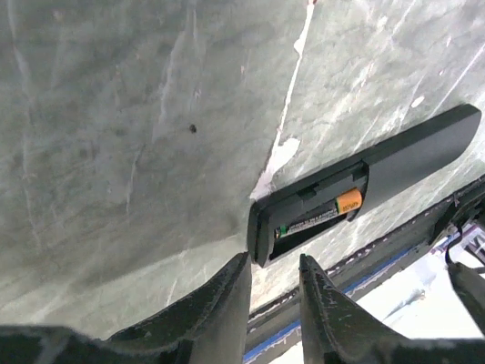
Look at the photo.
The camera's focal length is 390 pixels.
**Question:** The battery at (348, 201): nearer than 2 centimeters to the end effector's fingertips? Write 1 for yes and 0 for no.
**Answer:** 0

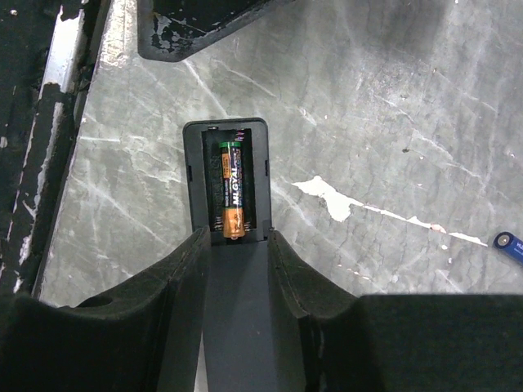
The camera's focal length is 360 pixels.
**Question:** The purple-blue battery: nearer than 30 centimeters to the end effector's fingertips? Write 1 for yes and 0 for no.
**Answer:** 1

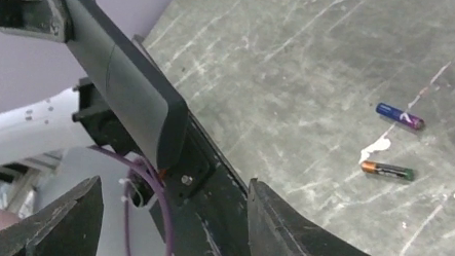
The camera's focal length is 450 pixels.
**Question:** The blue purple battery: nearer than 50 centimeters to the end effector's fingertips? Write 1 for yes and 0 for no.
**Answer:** 1

